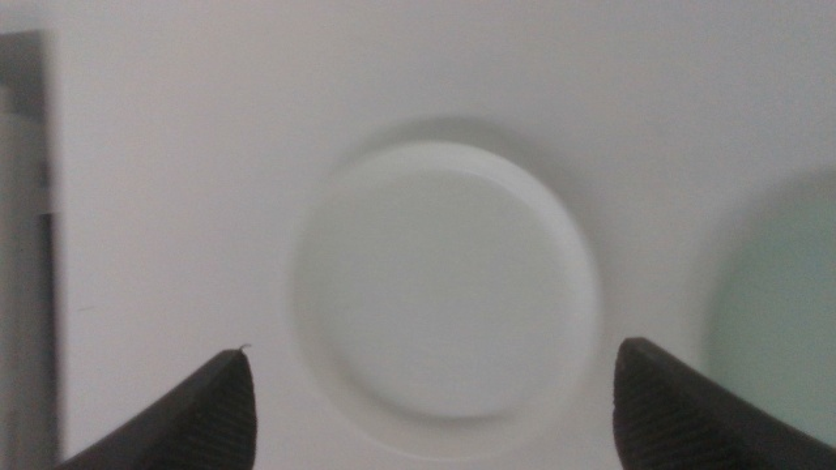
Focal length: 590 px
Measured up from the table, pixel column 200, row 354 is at 0.0 cm.
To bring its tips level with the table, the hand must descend 24.1 cm.
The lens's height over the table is 36.3 cm.
